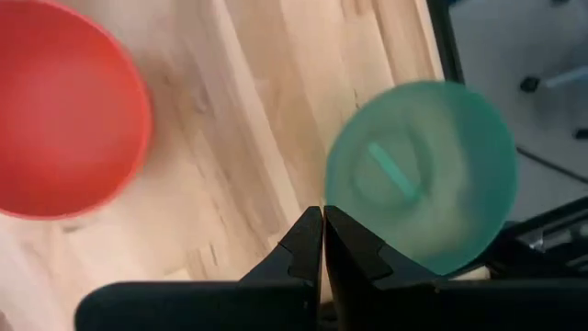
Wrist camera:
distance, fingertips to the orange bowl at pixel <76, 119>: 0.27 metres
